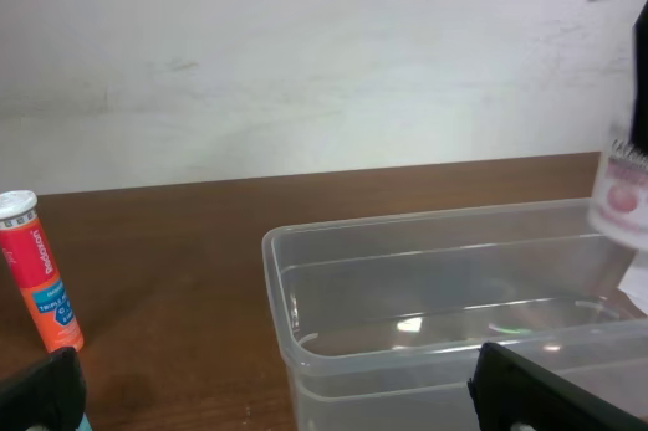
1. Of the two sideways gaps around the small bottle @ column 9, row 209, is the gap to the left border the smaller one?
yes
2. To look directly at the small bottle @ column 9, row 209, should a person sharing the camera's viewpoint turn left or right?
left
